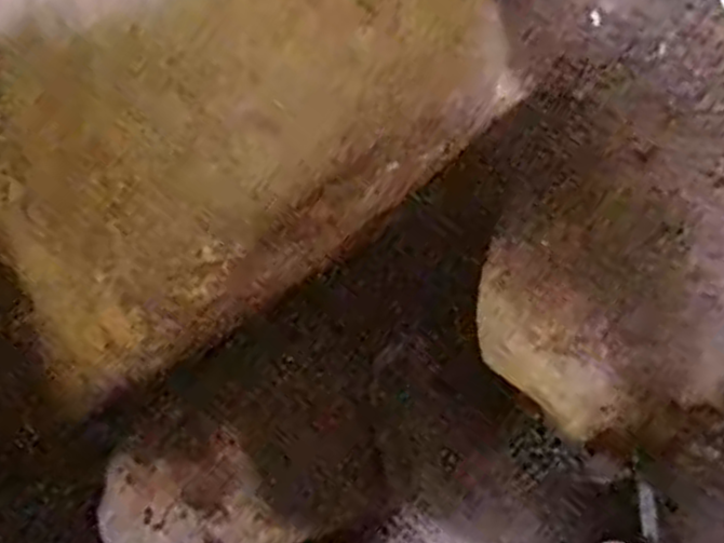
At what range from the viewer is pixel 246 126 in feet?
1.14

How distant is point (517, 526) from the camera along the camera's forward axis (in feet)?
1.77

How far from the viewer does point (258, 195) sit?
0.36 metres

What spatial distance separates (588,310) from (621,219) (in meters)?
0.04

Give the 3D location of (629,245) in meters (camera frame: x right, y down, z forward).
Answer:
(0.121, -0.013, 0.392)

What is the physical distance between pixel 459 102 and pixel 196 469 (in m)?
0.25

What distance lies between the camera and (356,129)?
0.35 meters

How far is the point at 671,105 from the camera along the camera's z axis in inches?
15.89

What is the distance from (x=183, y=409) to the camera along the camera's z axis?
1.536 ft

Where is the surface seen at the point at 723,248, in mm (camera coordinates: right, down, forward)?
(158, -11, 378)

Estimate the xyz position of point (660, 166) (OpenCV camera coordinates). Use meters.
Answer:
(0.137, -0.049, 0.395)

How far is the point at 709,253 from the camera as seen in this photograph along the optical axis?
1.246 ft

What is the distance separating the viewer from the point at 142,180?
1.239ft

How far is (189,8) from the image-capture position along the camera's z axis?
33.8cm

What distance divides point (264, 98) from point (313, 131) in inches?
0.96
